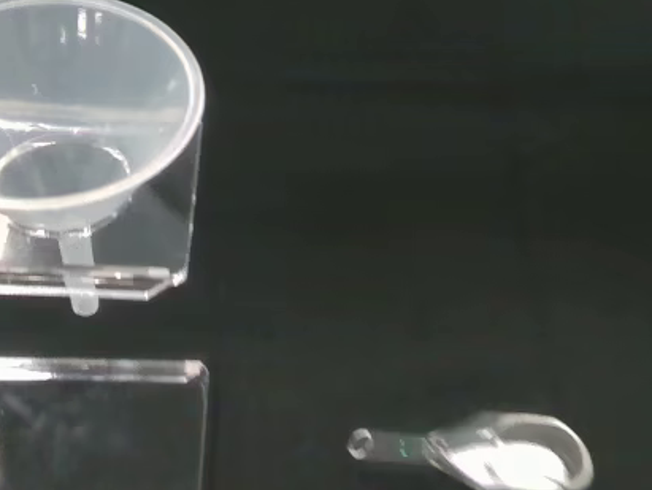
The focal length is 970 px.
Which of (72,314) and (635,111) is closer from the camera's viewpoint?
(72,314)

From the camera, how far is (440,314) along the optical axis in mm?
507

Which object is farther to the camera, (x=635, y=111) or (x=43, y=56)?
(x=635, y=111)

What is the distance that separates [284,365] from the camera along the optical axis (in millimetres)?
479

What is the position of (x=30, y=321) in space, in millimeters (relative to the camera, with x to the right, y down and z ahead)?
(-148, 38, 484)

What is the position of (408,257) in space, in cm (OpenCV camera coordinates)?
(4.5, 0.7, 53.0)

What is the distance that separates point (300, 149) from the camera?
1.900ft

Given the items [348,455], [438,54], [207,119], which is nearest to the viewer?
[348,455]

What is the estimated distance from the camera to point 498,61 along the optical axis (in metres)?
0.650

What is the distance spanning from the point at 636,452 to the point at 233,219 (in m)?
0.236

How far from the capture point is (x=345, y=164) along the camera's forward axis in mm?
574

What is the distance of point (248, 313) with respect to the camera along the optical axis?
0.498 metres

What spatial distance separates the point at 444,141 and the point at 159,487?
0.277 meters

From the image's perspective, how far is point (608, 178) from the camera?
584 millimetres

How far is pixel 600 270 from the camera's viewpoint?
1.761 feet

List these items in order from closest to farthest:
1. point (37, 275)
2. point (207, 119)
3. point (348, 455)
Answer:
point (37, 275), point (348, 455), point (207, 119)

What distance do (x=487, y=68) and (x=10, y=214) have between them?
1.424 ft

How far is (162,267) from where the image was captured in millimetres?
291

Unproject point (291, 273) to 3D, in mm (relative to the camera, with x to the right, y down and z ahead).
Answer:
(-19, 15, 517)

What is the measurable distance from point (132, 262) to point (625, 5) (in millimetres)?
526

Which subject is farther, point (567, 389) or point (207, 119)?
point (207, 119)

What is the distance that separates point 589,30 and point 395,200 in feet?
0.742

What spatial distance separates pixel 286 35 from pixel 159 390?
0.949 feet
